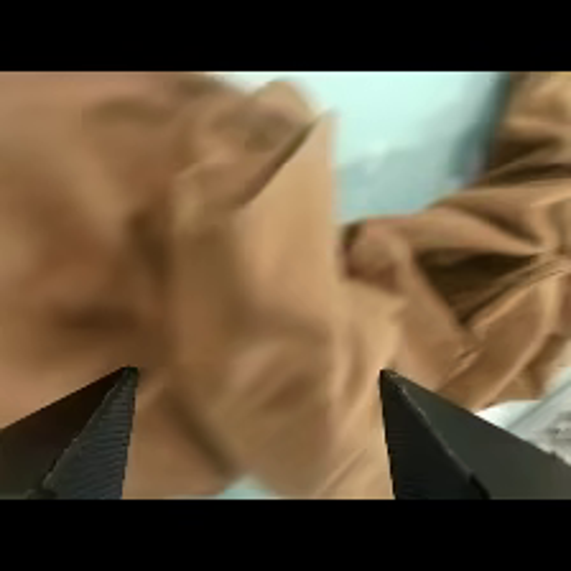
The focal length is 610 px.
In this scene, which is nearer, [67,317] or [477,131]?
[67,317]

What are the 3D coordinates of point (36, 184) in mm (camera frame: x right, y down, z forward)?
(-75, -37, 202)

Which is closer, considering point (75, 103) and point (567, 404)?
point (75, 103)

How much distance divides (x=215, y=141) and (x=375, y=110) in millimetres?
88

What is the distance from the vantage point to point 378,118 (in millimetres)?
286

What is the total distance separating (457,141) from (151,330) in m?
0.195

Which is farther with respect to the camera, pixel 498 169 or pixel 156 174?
pixel 498 169

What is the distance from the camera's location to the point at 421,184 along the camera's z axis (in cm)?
32.2

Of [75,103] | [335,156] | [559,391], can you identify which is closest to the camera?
[75,103]

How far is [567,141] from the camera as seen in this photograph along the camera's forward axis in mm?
390

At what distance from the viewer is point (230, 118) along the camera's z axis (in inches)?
9.37

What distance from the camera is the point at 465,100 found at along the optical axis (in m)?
0.320

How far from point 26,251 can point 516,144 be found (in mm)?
287

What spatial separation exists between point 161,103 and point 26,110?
0.156ft

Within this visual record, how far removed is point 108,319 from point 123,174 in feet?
0.182

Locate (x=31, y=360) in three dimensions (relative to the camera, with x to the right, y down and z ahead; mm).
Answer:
(-84, 24, 220)

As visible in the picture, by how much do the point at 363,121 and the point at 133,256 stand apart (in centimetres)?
12.4

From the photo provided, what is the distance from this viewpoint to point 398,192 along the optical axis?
12.32 inches

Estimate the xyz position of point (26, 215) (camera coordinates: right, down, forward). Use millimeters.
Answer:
(-79, -27, 203)

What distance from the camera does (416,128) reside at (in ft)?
1.000

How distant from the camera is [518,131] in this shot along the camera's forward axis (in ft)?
1.181

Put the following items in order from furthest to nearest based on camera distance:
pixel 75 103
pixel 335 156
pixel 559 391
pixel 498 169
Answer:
1. pixel 559 391
2. pixel 498 169
3. pixel 335 156
4. pixel 75 103

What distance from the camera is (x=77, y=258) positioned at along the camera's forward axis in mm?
219
